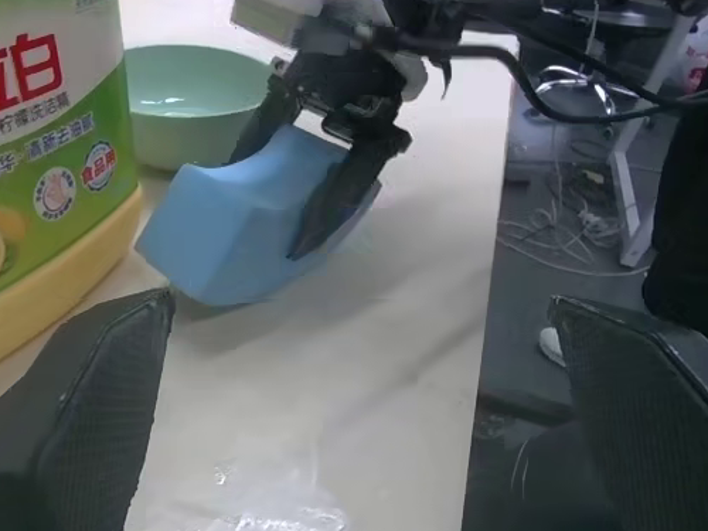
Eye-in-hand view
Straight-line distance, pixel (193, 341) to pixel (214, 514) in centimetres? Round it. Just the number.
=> 9
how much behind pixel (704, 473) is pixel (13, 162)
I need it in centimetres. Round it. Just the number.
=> 13
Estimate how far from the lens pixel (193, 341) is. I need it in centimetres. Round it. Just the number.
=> 26
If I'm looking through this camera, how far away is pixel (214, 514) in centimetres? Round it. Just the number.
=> 20
